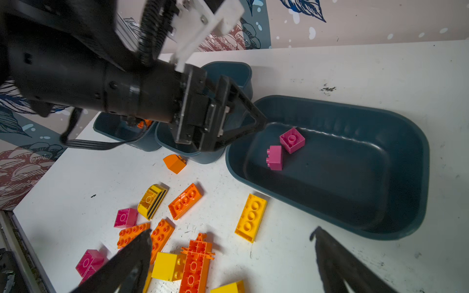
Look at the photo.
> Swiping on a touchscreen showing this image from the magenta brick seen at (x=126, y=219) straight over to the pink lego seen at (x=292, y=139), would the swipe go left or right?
right
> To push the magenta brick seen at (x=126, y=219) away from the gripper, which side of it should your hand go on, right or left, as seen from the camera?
right
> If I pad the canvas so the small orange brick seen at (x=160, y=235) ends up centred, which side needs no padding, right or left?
right
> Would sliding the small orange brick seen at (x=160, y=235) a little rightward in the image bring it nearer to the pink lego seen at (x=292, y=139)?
yes
